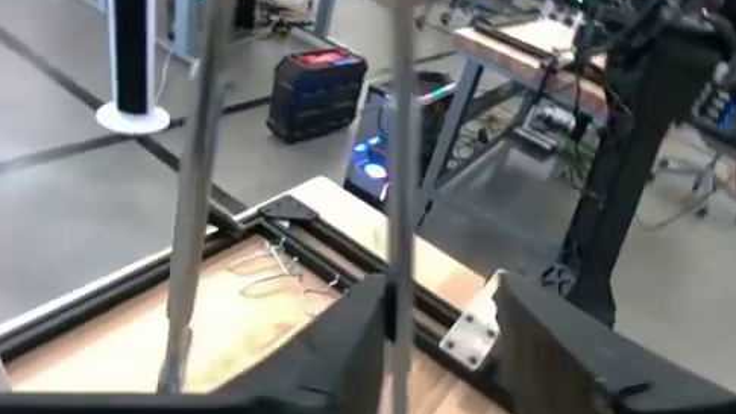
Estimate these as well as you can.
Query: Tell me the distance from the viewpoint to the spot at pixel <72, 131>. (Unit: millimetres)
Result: 2110 mm
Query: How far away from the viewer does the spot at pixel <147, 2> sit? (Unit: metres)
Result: 2.023 m
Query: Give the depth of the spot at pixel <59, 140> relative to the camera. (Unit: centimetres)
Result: 203.5 cm
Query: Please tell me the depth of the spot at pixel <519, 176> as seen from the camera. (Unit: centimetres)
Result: 245.6 cm
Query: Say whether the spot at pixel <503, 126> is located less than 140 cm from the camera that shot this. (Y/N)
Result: N
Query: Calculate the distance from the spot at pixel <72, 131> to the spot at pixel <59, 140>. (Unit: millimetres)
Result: 89 mm
